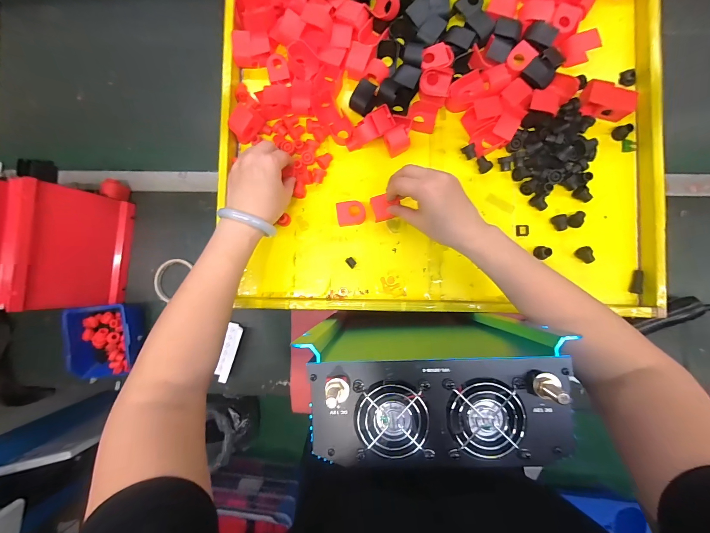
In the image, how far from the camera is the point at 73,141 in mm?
647

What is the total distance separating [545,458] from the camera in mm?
215

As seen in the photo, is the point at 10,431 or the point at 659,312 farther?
the point at 10,431

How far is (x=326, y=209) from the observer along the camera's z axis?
1.527 feet

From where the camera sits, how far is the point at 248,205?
14.26 inches

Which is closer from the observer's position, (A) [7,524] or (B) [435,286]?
(B) [435,286]

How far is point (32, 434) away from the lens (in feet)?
2.54

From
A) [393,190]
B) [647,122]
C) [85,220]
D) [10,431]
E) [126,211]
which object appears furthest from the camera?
[10,431]

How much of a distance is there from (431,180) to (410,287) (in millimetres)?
170

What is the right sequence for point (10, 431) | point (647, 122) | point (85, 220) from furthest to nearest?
point (10, 431) > point (85, 220) > point (647, 122)

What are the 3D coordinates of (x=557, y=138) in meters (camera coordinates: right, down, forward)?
(0.276, -0.175, 0.410)

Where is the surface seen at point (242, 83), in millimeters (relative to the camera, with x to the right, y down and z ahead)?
(-176, -285, 470)

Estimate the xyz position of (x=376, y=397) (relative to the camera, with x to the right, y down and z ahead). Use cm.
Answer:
(1.6, 10.0, 22.9)

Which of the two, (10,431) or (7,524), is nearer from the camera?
(7,524)

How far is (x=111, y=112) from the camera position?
2.321 ft

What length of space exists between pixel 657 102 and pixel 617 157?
7.6 cm

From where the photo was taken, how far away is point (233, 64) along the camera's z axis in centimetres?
45.2

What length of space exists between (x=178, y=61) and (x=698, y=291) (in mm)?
1261

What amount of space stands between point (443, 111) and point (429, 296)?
0.922 ft

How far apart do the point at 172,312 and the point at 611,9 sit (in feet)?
2.29

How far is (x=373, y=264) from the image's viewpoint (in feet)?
1.51

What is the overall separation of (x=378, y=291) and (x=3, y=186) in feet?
2.00

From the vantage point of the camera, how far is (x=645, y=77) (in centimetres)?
42.4
